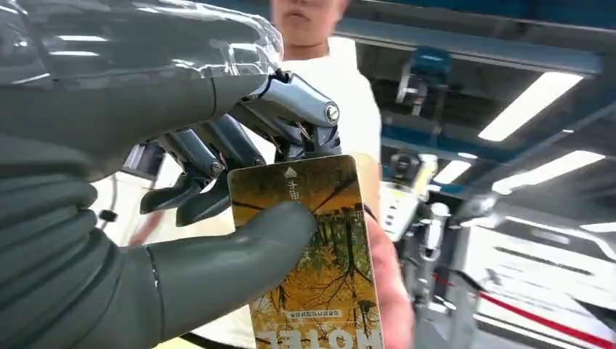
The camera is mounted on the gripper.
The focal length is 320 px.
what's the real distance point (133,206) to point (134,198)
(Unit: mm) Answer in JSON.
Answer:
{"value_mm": 17}
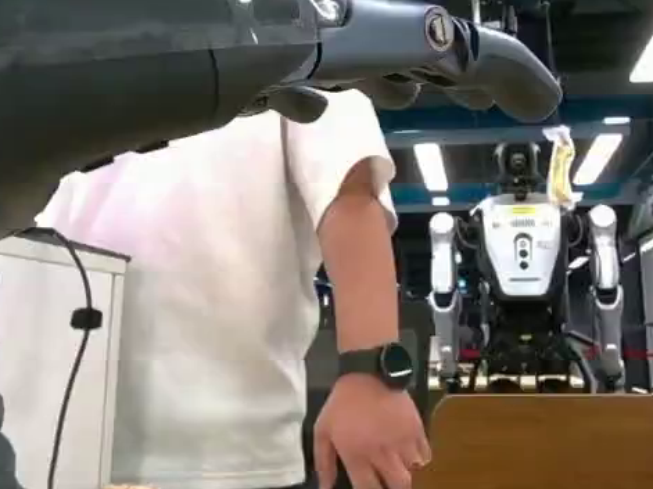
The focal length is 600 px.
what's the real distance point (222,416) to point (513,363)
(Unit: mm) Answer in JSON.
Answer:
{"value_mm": 1652}
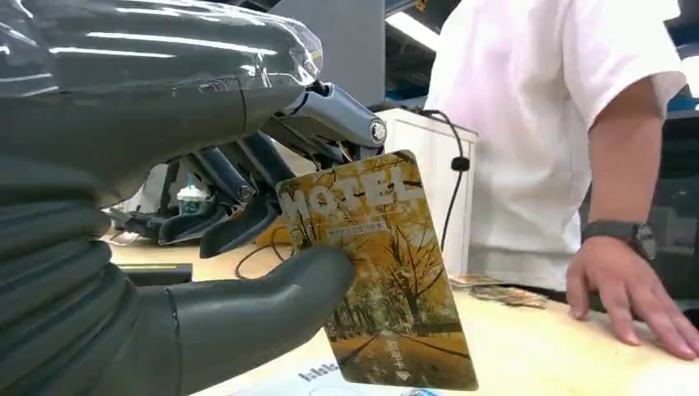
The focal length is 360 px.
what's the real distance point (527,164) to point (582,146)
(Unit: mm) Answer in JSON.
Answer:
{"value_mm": 86}
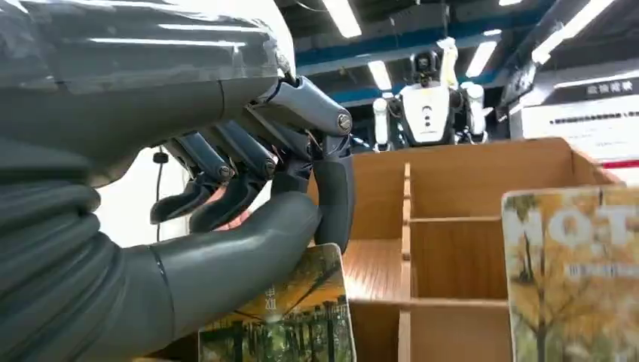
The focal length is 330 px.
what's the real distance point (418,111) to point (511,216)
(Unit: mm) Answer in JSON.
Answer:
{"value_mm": 2023}
